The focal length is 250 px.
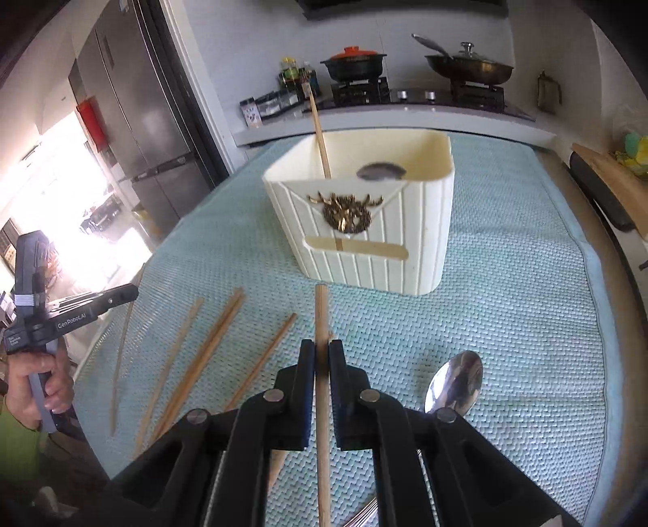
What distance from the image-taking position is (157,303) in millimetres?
331

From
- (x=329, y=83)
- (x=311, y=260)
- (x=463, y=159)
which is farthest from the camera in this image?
(x=329, y=83)

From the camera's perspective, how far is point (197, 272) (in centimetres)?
35.1

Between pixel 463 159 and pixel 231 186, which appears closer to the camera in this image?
pixel 463 159

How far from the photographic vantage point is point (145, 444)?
17.9cm

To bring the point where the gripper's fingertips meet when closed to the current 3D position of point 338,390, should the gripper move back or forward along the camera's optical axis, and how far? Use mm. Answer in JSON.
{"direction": "back", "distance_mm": 46}

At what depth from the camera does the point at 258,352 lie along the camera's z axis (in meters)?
0.236

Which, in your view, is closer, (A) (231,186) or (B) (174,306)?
(B) (174,306)

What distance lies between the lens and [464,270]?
9.36 inches

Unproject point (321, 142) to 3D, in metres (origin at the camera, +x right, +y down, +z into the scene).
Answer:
(0.002, -0.156, 0.251)

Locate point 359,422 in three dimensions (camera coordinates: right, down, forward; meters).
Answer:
(0.013, 0.046, 0.071)

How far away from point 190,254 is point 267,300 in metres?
0.210

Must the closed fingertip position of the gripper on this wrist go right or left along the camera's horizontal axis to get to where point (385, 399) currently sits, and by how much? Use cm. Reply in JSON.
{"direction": "right", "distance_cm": 2.1}

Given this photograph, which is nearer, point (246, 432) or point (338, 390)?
point (246, 432)

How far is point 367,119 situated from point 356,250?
54.6 cm

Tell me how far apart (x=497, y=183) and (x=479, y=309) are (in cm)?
28.0

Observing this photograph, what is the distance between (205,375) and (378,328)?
18.3 centimetres

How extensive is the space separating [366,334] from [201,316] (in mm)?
204

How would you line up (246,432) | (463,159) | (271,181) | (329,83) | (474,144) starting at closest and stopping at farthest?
1. (246,432)
2. (271,181)
3. (463,159)
4. (474,144)
5. (329,83)

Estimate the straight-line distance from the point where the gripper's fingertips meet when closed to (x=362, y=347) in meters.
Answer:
0.096

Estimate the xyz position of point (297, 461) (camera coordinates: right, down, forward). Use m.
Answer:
(-0.018, 0.143, 0.159)

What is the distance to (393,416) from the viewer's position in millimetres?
67

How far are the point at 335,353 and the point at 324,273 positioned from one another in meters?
0.160

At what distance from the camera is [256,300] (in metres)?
0.285

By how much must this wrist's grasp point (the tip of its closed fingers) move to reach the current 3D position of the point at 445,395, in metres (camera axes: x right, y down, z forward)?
(0.091, 0.048, 0.024)

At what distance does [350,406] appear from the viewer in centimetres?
7.5

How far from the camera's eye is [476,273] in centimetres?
23.1
